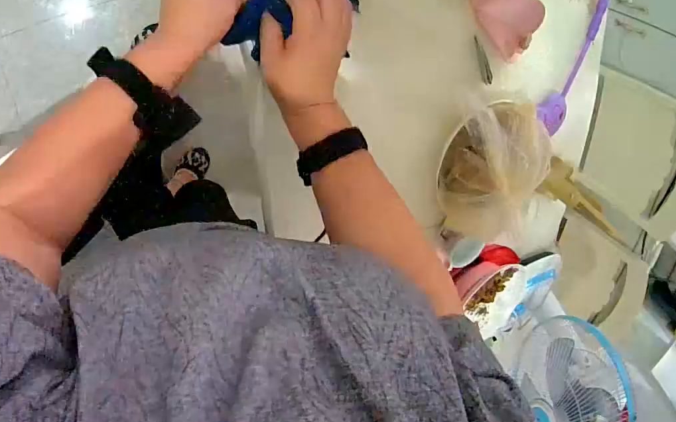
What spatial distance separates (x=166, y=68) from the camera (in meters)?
0.297

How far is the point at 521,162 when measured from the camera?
514mm

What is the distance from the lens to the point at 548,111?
0.624 m

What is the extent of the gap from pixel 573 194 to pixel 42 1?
51.12 inches

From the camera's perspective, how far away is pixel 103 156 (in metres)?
0.270

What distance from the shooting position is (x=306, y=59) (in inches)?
14.54

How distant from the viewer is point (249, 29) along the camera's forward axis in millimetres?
375

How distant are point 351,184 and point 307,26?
0.508 ft

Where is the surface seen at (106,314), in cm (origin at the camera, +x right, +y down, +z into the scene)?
(-12.6, 6.0, 19.6)

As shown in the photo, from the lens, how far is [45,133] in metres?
0.236

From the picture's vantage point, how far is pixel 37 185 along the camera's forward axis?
22.6 cm

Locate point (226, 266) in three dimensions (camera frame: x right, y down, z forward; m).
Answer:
(-0.068, 0.035, 0.244)

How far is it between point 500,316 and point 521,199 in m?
0.372

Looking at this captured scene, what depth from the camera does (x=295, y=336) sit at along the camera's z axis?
22.2 centimetres

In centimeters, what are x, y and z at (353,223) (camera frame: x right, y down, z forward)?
(1.4, 1.1, 36.9)

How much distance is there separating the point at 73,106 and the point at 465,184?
0.476m
